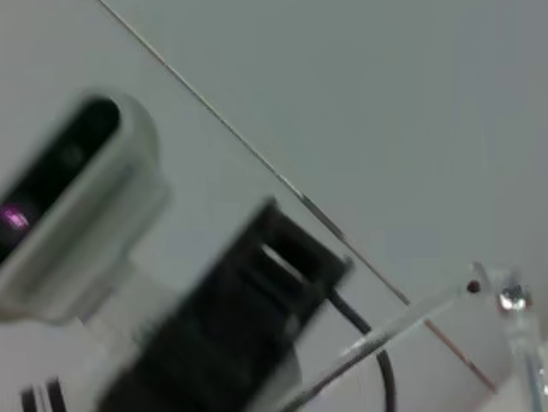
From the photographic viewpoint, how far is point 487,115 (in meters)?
0.777

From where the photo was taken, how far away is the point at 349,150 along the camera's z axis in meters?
0.782

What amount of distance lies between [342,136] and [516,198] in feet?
0.459

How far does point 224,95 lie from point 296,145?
0.066 metres

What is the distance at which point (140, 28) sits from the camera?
0.769 meters

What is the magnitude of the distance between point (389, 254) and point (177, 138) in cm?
18.4

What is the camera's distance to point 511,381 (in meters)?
0.763

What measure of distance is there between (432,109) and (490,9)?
85mm

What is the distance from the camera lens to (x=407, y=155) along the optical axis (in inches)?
30.79

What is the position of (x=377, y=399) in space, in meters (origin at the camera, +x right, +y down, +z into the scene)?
(0.080, 0.150, 0.816)

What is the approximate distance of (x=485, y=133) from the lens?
2.555ft

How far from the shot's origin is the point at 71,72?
2.543 feet

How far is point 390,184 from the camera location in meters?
0.786

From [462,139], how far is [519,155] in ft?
0.145

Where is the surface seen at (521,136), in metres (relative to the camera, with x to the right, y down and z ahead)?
(0.186, -0.052, 0.779)

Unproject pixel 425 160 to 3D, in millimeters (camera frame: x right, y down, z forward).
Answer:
(114, -34, 783)

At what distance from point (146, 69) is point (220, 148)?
0.081m

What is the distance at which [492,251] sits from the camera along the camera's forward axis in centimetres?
79.4
